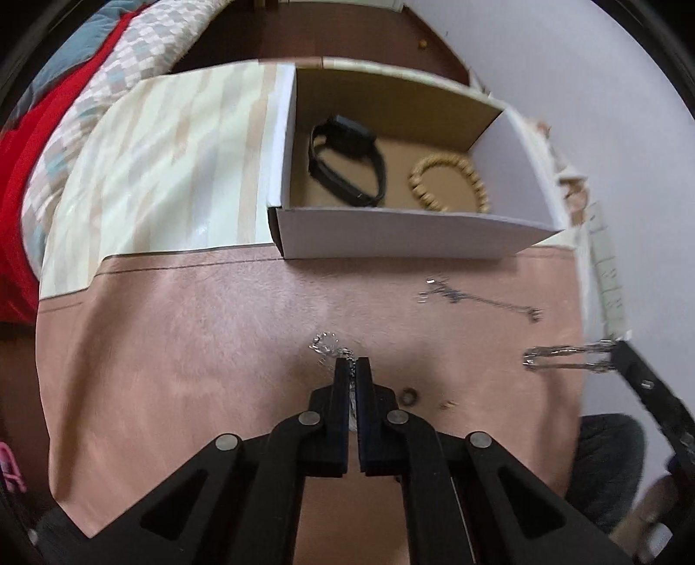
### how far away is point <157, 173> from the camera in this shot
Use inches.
6.3 inches

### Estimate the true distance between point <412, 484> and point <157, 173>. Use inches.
9.8 inches

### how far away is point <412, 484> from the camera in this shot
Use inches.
1.9 inches

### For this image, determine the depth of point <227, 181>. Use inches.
6.7 inches

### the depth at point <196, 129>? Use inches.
6.8 inches

